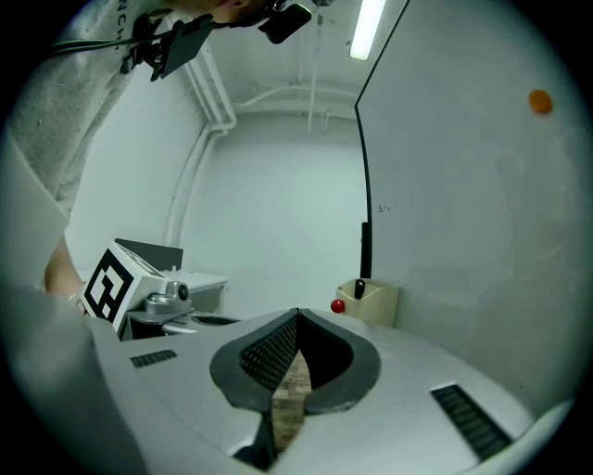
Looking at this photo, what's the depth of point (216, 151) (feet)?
6.2
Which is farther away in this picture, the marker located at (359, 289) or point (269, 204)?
point (269, 204)
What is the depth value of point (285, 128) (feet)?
6.5
